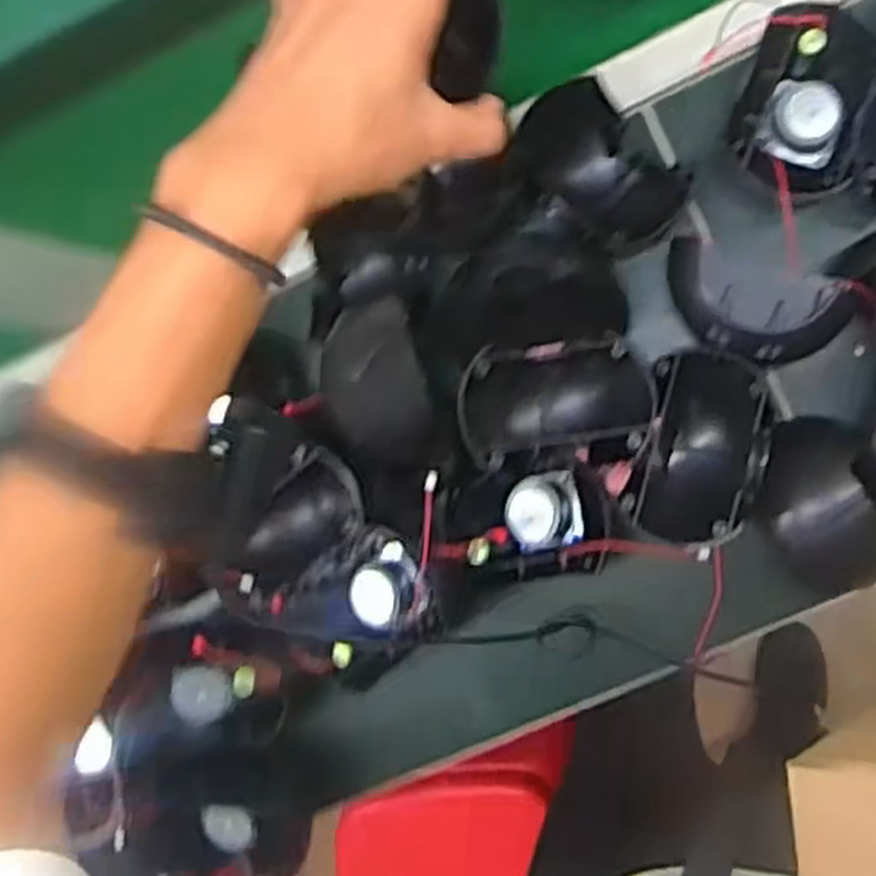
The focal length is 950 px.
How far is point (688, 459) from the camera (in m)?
0.65
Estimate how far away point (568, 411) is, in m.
0.64
